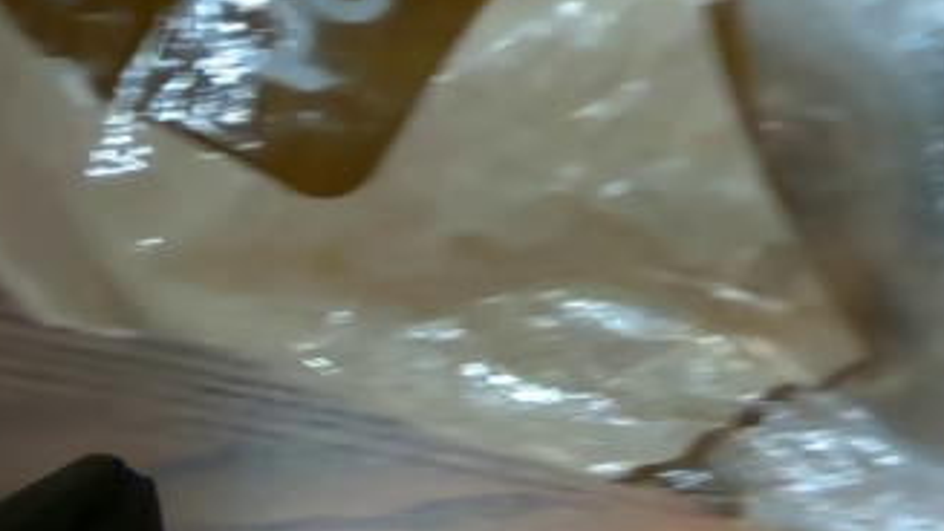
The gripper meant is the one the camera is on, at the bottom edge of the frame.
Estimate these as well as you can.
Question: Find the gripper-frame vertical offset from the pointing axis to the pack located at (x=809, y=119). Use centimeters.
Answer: up 2.8 cm

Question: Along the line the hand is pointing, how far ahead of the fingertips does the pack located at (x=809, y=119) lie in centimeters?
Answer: 3.6 cm

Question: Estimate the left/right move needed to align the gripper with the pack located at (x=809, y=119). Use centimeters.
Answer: right 2.9 cm

